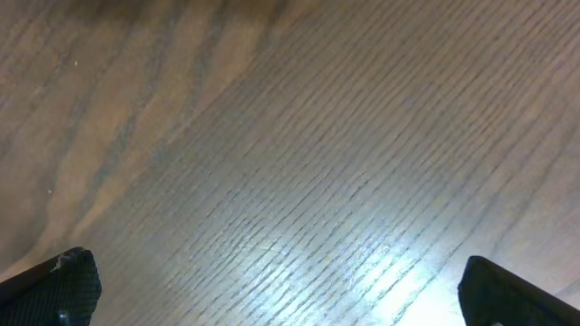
Range to pixel 221,181? Give it in meters.
0.200
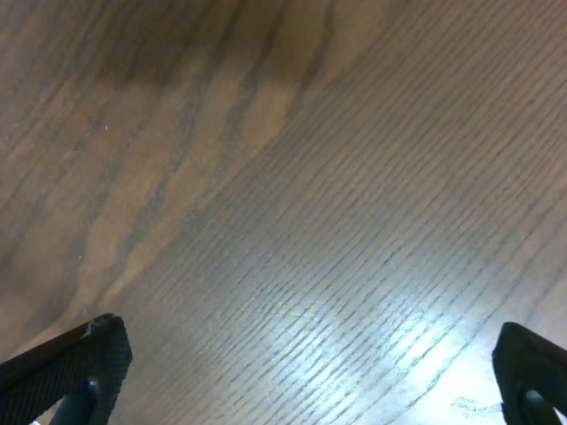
Range to pixel 336,355? Give it in meters.
0.212
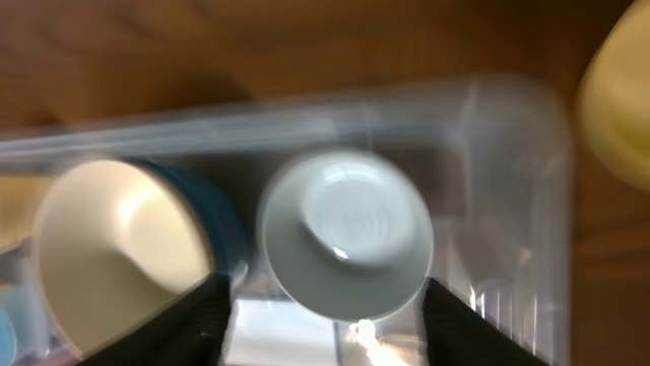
Range to pixel 326,153? Give it in meters.
0.286
